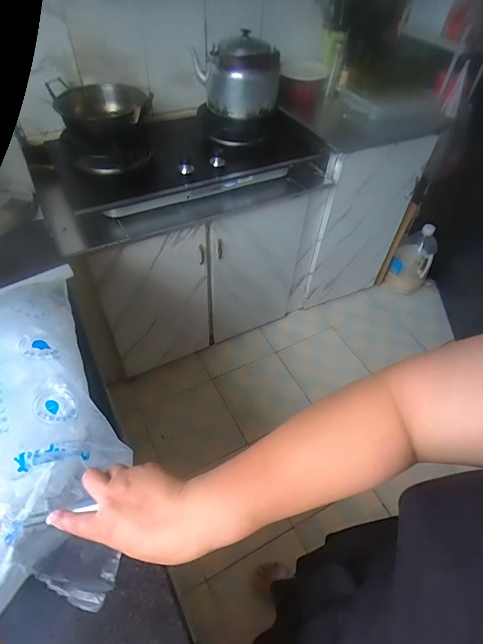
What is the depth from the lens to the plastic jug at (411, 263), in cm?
173.0
